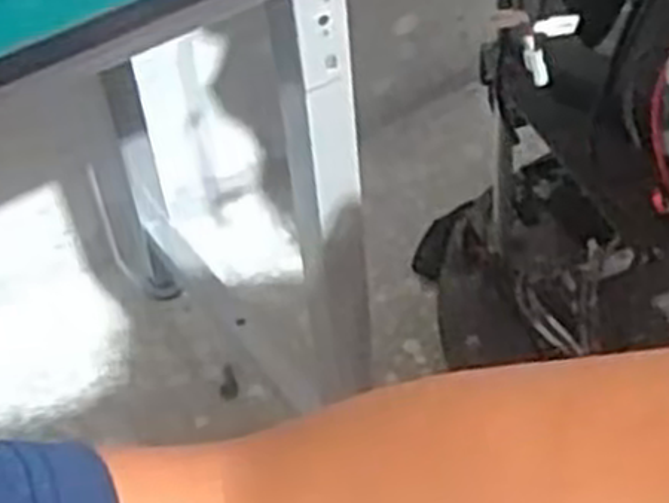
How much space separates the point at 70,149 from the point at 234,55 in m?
0.231

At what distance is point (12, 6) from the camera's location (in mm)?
560

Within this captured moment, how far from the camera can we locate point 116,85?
1185 millimetres

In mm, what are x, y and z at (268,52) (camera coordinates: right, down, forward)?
(-80, -239, 1356)

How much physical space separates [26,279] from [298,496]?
3.788 feet

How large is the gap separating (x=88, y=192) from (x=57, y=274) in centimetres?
14.1

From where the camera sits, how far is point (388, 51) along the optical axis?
4.913 feet

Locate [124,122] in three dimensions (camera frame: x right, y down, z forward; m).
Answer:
(-0.229, -0.141, 1.233)

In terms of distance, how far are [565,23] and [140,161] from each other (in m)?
0.616

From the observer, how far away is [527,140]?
1.241 meters

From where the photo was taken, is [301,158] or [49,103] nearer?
[49,103]

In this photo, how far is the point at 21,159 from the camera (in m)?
1.277

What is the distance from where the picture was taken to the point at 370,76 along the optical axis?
1495 millimetres

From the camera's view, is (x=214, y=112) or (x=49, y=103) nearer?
(x=49, y=103)

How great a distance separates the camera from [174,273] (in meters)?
1.417

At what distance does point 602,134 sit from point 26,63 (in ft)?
1.841

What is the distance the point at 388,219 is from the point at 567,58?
2.064 feet

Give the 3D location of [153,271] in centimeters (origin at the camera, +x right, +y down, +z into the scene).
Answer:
(-22.5, 2.5, 141.4)

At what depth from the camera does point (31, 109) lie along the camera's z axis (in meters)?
1.213

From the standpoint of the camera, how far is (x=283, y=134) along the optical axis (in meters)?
1.470
